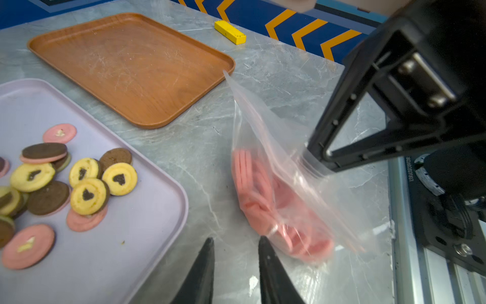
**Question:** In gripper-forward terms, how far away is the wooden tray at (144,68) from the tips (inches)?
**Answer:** 10.3 inches

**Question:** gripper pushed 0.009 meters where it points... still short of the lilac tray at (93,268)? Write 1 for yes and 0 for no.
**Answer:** 1

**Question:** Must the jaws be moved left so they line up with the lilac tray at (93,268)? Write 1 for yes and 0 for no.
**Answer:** 1

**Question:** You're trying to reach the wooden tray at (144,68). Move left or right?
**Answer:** left

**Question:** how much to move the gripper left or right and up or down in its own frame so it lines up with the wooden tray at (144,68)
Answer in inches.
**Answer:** 6.4 inches left; 2.8 inches up

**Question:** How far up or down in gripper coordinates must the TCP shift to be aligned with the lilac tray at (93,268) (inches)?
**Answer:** 2.2 inches down

